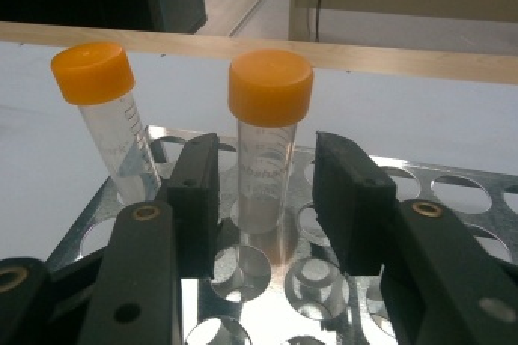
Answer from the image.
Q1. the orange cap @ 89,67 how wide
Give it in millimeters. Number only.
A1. 19

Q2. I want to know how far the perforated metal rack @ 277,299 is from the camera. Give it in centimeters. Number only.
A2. 9.3

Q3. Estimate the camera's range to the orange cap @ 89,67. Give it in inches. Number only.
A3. 3.5

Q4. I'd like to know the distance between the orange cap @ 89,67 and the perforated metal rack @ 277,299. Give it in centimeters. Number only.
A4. 8.3

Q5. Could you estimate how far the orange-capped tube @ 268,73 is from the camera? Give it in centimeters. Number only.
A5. 7.9

